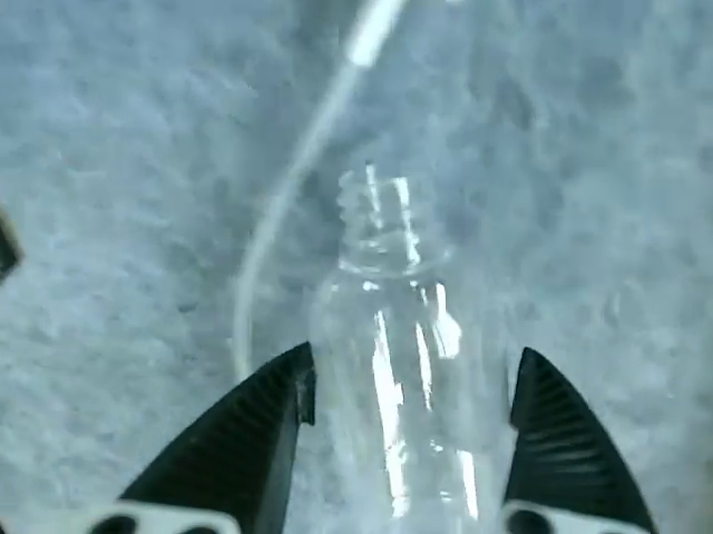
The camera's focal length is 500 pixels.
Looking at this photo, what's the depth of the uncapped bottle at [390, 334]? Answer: 13 cm.
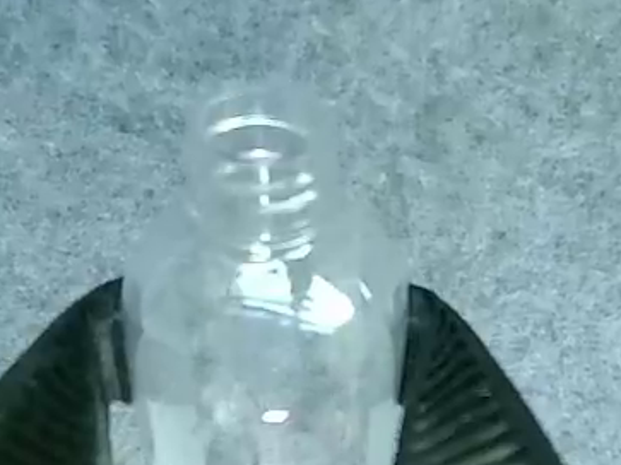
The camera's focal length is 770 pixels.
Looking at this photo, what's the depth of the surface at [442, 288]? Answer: 19 cm.
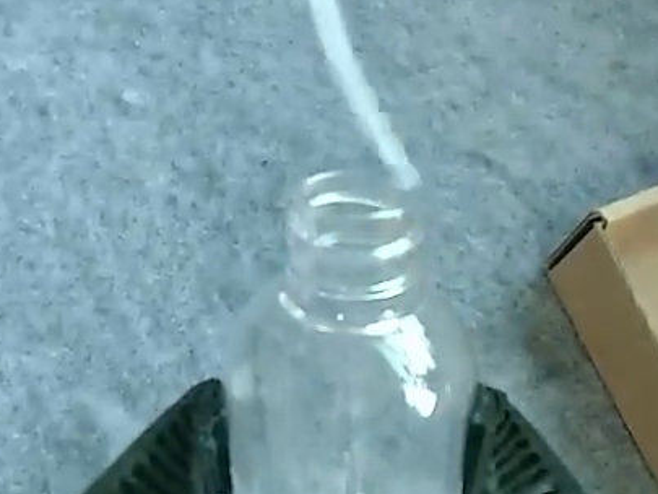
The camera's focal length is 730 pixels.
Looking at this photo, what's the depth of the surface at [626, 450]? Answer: 22 cm.
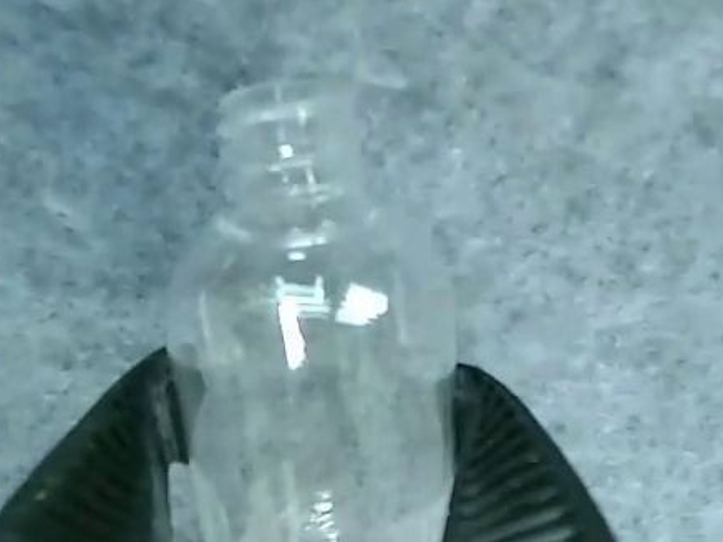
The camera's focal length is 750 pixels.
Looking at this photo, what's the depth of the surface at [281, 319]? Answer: 12 cm.
